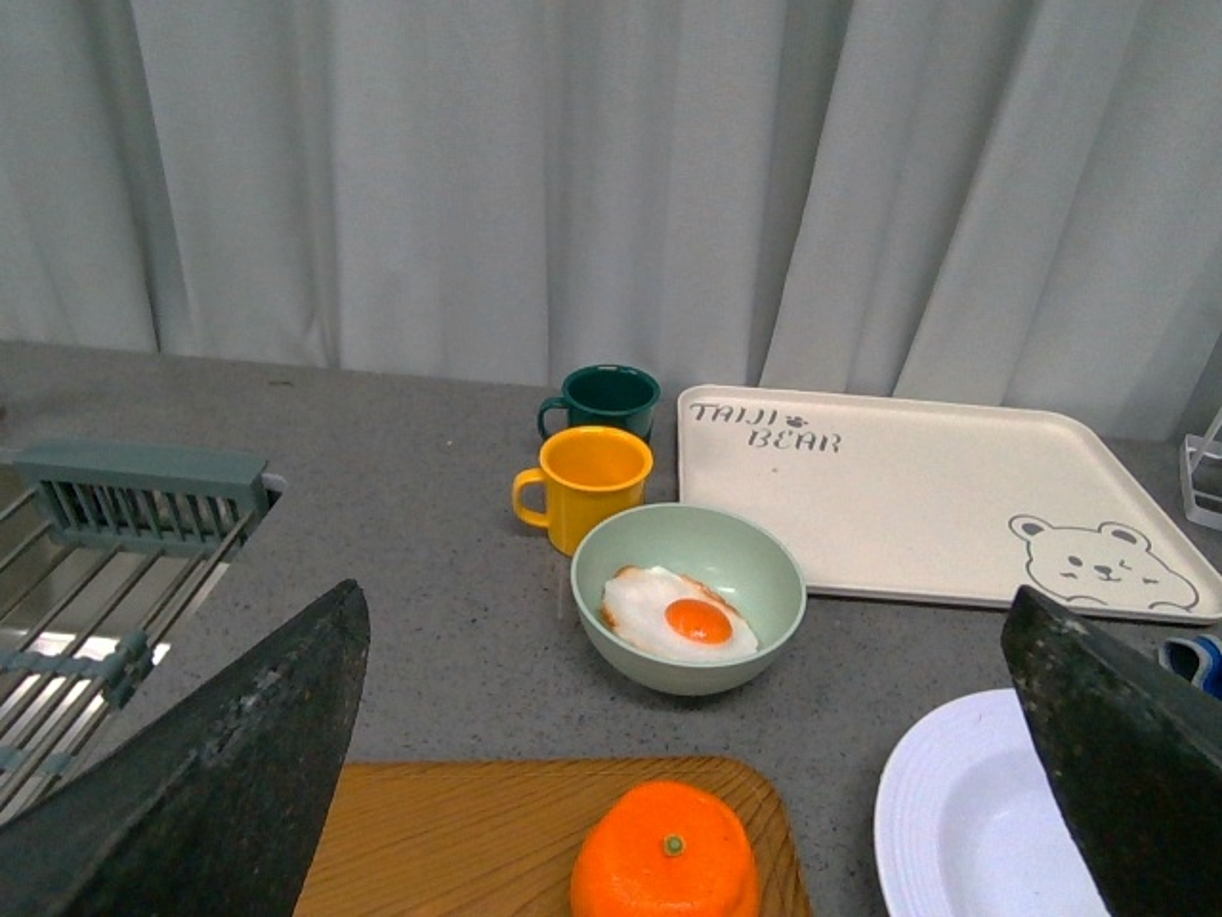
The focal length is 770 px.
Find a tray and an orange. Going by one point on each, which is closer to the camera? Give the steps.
Tray: pixel (923, 501), depth ≈ 61.5 cm
Orange: pixel (669, 851), depth ≈ 28.7 cm
Compare the depths: 28.7 < 61.5
Closer: orange
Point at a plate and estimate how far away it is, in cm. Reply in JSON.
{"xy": [974, 841], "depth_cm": 36.6}
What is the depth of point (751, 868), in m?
0.30
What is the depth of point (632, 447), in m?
0.54
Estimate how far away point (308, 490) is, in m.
0.60
